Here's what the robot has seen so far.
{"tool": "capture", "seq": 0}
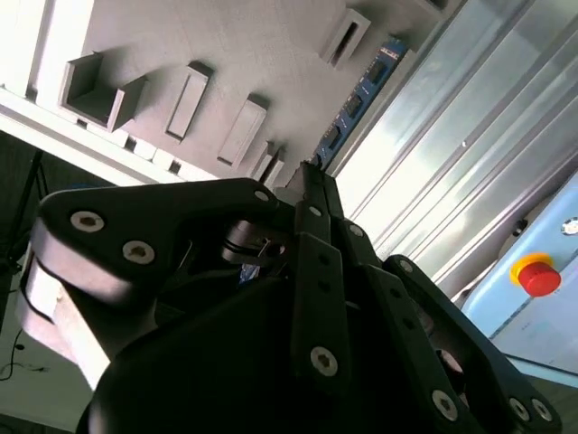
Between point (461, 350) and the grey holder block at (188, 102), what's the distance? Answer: 235 mm.
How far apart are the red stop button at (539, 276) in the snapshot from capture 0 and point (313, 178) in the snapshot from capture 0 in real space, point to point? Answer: 252 mm.
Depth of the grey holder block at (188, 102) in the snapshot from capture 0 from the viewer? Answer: 261 mm.
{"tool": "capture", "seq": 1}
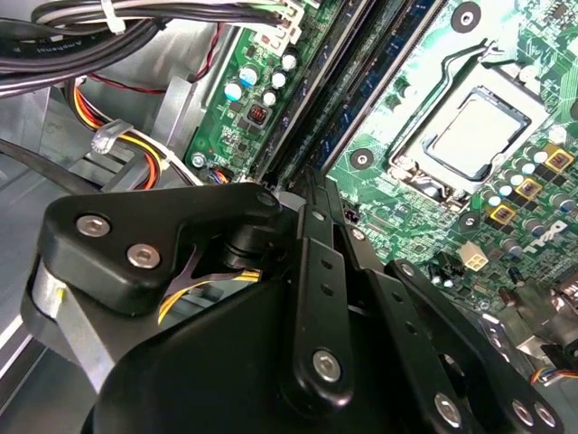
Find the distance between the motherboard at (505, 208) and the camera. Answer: 190 mm.
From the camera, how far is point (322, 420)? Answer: 61 mm.
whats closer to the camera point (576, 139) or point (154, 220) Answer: Point (154, 220).
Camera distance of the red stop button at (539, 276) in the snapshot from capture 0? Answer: 291 mm.
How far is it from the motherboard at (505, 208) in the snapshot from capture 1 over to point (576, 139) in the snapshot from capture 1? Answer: 45 mm.
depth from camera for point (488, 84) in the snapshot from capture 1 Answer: 159 mm.
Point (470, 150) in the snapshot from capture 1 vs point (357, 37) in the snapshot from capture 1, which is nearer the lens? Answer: Point (357, 37) in the snapshot from capture 1.
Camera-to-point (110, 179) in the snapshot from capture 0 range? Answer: 310 mm.
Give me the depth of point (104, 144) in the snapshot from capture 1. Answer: 151 mm.
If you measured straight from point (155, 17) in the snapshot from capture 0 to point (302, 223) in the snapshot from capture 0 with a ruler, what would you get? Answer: 209 mm.
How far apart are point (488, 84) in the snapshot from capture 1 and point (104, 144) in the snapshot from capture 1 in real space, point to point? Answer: 171 mm.
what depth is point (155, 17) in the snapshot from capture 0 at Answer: 240 mm.
